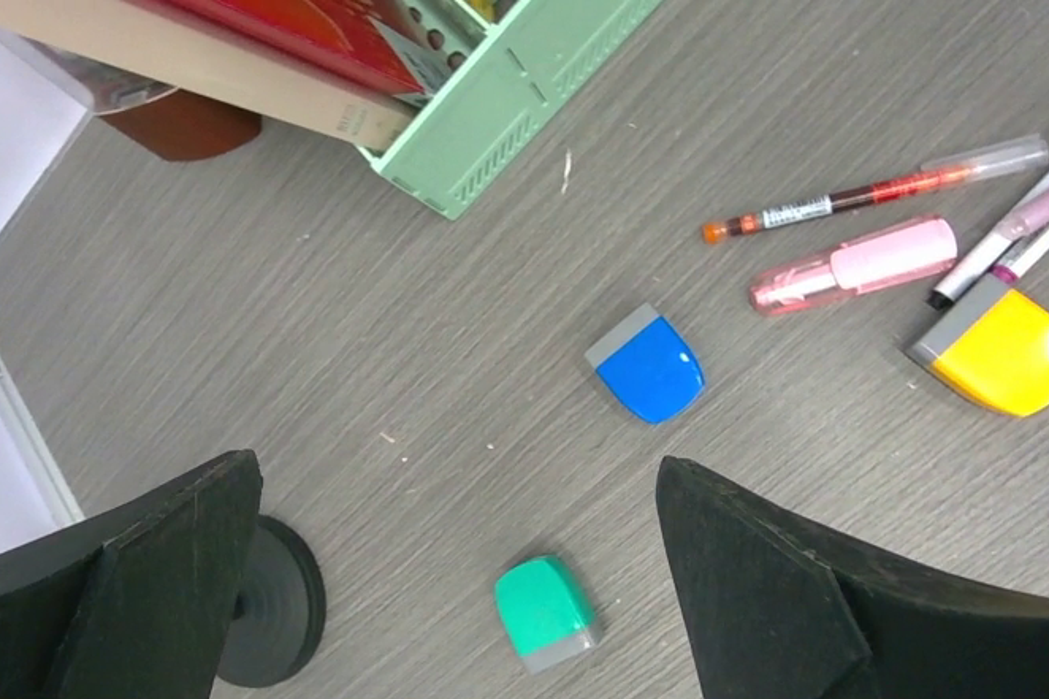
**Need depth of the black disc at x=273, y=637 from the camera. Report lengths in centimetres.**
42.7

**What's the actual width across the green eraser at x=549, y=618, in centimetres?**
4.5

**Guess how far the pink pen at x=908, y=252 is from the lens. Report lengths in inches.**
12.0

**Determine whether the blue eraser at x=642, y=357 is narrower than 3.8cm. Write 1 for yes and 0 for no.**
0

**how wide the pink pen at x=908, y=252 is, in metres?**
0.024

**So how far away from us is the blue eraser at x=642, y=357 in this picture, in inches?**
13.4

